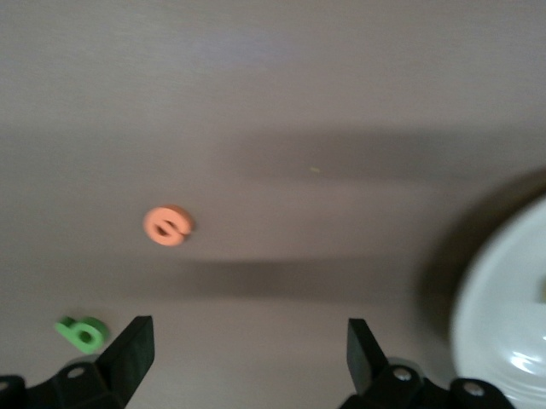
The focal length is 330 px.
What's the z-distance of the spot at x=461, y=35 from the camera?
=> Approximately 17.7cm.
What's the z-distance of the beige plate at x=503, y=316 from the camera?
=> Approximately 22.3cm.
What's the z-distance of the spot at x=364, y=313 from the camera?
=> Approximately 23.3cm.
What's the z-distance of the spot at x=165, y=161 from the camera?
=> Approximately 20.4cm.
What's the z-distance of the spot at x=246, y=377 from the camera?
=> Approximately 25.4cm.
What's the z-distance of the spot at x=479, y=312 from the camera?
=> Approximately 21.8cm.
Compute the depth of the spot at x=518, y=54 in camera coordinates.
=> Approximately 17.9cm.
